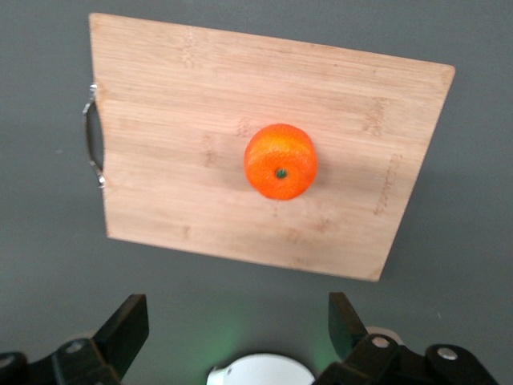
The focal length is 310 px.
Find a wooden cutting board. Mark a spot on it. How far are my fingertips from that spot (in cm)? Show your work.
Where the fingertips would meet: pixel (239, 313), depth ≈ 16.4 cm
Wooden cutting board: pixel (186, 94), depth ≈ 30.0 cm
Ahead = object depth − fingertip depth = 30.0 − 16.4 = 13.6 cm
Right of the fingertips ≈ -6.0 cm
Down from the fingertips ≈ -16.1 cm
Straight-line distance = √(ahead² + right² + down²) = √(13.6² + (-6.0)² + (-16.1)²) = 21.9 cm
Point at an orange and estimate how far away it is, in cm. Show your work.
Pixel: (280, 158)
Edge pixels: (280, 123), (280, 199)
Span in the image = 199 − 123 = 76 px
Physical span ≈ 6.8 cm
Distance from the camera = focal length × physical span ÷ span in the image = 310 × 6.8 ÷ 76 = 27.7 cm
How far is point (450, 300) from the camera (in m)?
0.385
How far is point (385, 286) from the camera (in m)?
0.383
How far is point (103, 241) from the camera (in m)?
0.391
